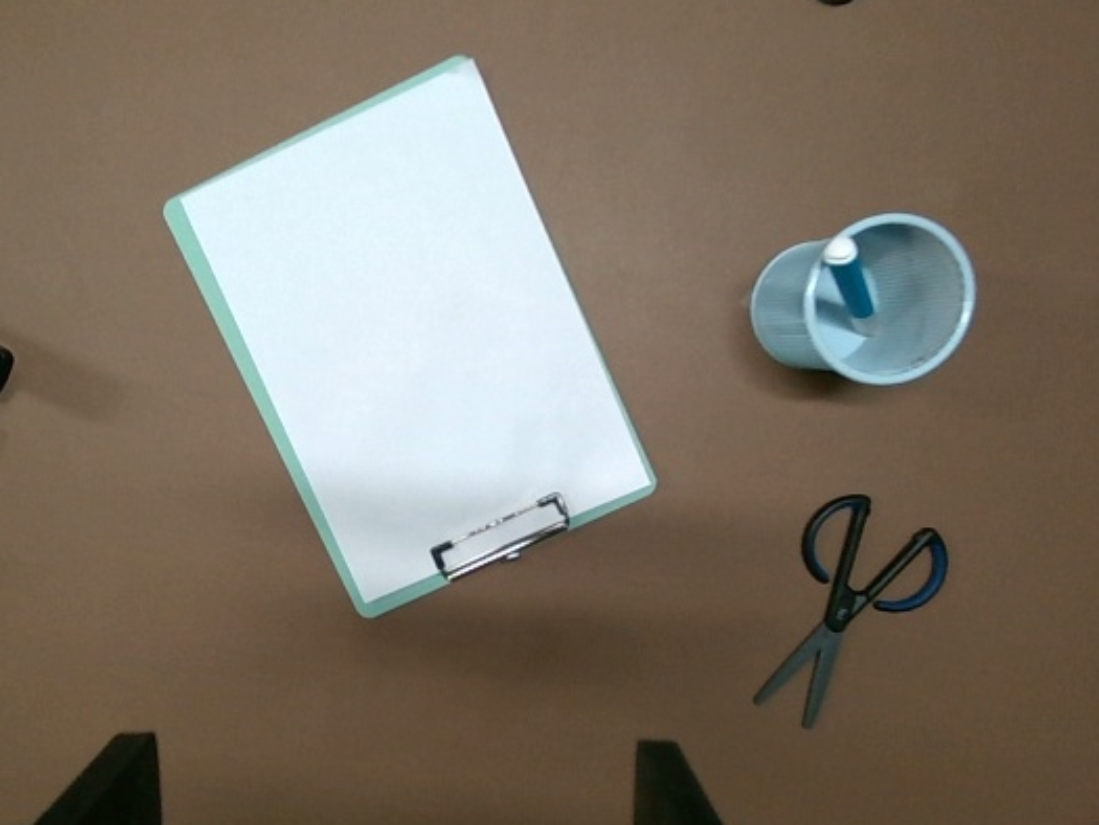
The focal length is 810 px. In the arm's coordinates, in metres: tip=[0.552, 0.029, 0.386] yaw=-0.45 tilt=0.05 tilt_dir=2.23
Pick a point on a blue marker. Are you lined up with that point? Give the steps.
Blue marker: at (846, 283)
Spot straight below the gripper: (460, 499)
Error right in the picture ≈ 0.215 m
Error up in the picture ≈ 0.129 m
Picture right, in the arm's axes = (cos(yaw), sin(yaw)) = (cos(-0.45), sin(-0.45)) = (0.900, -0.435)
Picture up, in the arm's axes = (-sin(yaw), cos(yaw)) = (0.435, 0.900)
Move = error right × picture right + error up × picture up = 0.215 × (0.900, -0.435) + 0.129 × (0.435, 0.900) = (0.250, 0.023) m
Goal = tip + move = (0.552, 0.029) + (0.250, 0.023) = (0.802, 0.052) m
Distance to move = √(0.250² + 0.023²) = 0.251 m
Lined up (within 0.02 m)? 0.251 ≥ 0.02, so no
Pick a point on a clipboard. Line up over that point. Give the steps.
Clipboard: at (411, 336)
Spot straight below the gripper: (460, 499)
Error right in the picture ≈ -0.032 m
Error up in the picture ≈ 0.108 m
Picture right, in the arm's axes = (cos(yaw), sin(yaw)) = (cos(-0.45), sin(-0.45)) = (0.900, -0.435)
Picture up, in the arm's axes = (-sin(yaw), cos(yaw)) = (0.435, 0.900)
Move = error right × picture right + error up × picture up = -0.032 × (0.900, -0.435) + 0.108 × (0.435, 0.900) = (0.018, 0.111) m
Goal = tip + move = (0.552, 0.029) + (0.018, 0.111) = (0.570, 0.140) m
Distance to move = √(0.018² + 0.111²) = 0.112 m
Lined up already (within 0.02 m)? 0.112 ≥ 0.02, so no
